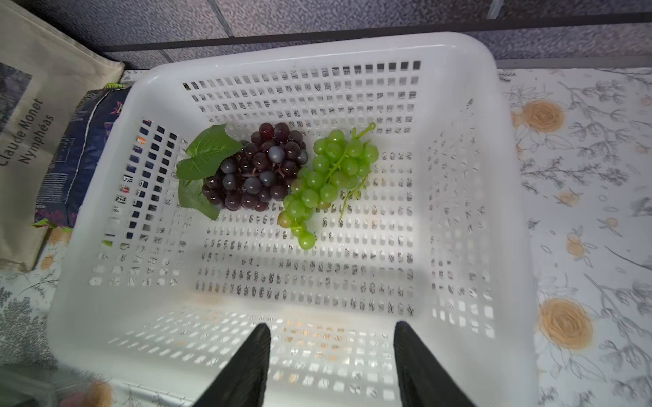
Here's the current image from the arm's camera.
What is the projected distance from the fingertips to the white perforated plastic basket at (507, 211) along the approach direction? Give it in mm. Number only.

66

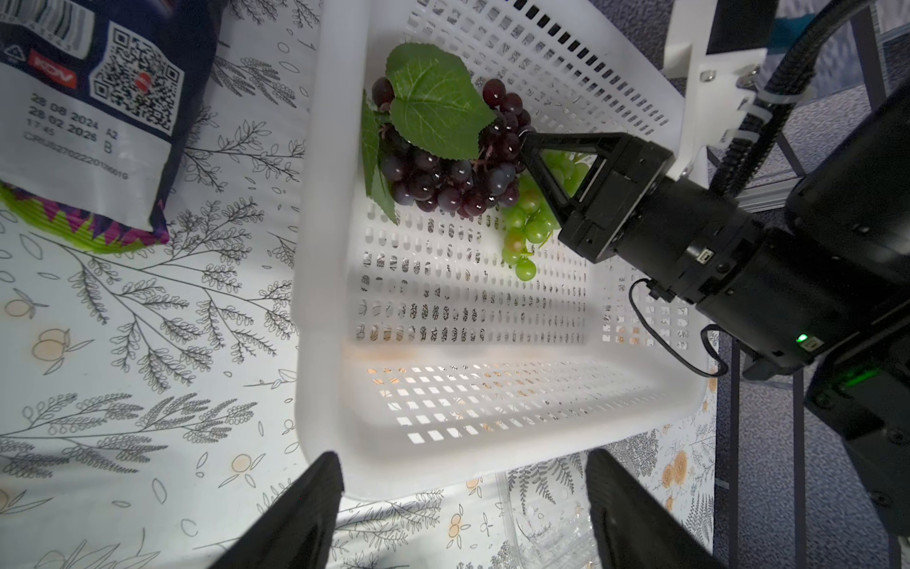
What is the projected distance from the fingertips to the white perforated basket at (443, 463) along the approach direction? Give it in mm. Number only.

30

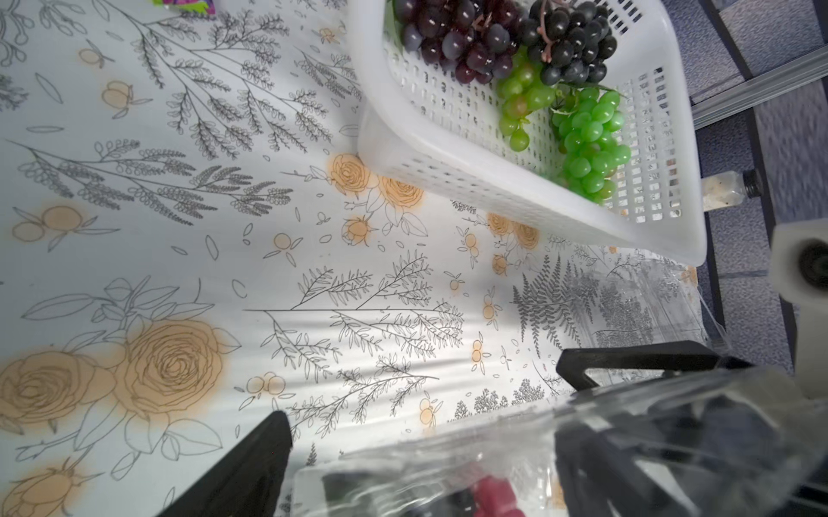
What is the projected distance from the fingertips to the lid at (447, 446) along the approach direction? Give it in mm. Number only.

71

